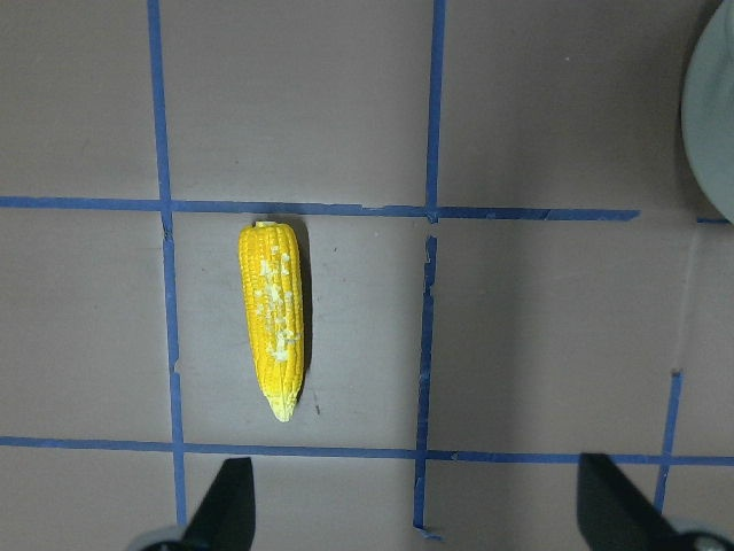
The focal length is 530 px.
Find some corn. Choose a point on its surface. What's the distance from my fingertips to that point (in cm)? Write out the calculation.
Where the fingertips would meet: at (411, 468), depth ≈ 16.0 cm
Corn: at (268, 247), depth ≈ 43.8 cm
Forward = object depth - fingertip depth = 43.8 - 16.0 = 27.8 cm
Right of the fingertips ≈ -9.6 cm
Down from the fingertips ≈ -8.2 cm
Distance = √(forward² + right² + down²) = √(27.8² + (-9.6)² + (-8.2)²) = 30.5 cm
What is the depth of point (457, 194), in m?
0.471
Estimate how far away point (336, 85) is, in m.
0.453
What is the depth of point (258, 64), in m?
0.450
